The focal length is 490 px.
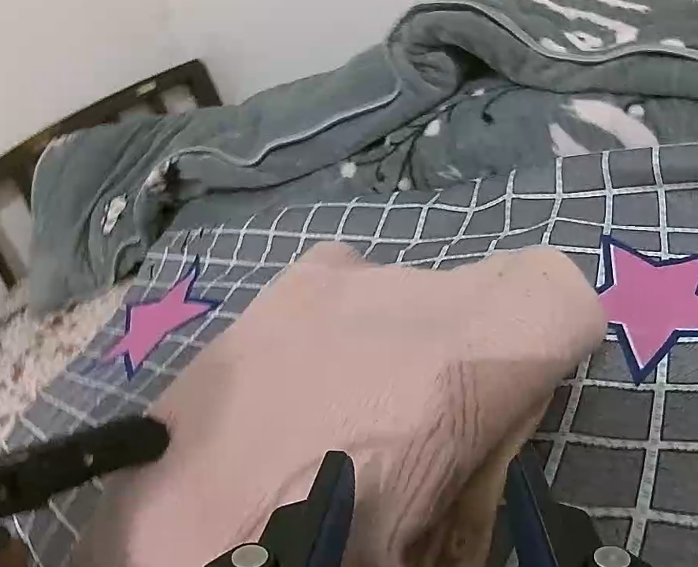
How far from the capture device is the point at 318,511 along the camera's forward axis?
9.0 cm

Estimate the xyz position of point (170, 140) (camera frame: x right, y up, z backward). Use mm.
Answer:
(-338, 270, -839)

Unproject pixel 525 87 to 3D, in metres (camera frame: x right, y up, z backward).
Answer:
(0.159, 0.191, -0.413)

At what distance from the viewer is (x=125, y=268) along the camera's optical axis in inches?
30.17

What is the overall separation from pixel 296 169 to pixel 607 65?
355mm

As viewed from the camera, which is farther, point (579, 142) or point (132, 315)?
point (132, 315)

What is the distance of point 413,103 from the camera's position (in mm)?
476

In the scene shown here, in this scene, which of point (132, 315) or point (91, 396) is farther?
point (132, 315)

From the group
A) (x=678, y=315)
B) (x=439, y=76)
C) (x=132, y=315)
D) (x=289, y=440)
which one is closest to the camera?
(x=289, y=440)

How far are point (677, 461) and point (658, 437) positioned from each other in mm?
18

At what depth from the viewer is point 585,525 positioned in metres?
0.076

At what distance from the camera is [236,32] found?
1087 millimetres

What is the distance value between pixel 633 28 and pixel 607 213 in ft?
0.766

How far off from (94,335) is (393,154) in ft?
1.397

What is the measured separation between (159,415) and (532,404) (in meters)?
0.174

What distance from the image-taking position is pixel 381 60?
1.784ft

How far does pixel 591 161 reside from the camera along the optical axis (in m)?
0.354

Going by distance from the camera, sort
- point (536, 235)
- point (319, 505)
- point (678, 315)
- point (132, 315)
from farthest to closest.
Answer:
point (132, 315), point (536, 235), point (678, 315), point (319, 505)

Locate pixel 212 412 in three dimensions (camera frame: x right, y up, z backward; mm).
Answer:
(-63, -55, -206)

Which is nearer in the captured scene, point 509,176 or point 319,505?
point 319,505

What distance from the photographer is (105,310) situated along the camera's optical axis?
67.5 cm

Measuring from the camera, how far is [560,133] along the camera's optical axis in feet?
1.228

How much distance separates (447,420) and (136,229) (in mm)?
694
